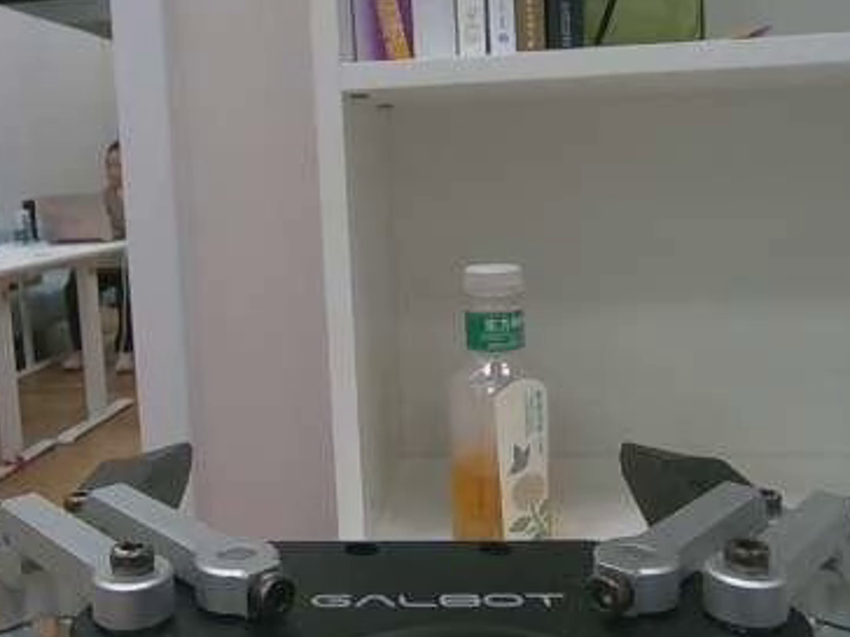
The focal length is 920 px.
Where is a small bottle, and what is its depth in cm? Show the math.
Pixel: (500, 407)
Edge pixels: (450, 403), (545, 399)
Size in the image = √((545 - 450)² + (403 - 399)²) = 95 px
True size ≈ 6.7 cm
Distance from the camera = focal length · true size / size in the image = 920 · 6.7 / 95 = 64.9 cm
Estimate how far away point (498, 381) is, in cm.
62.4
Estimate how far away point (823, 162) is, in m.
0.793
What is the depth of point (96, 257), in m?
3.811
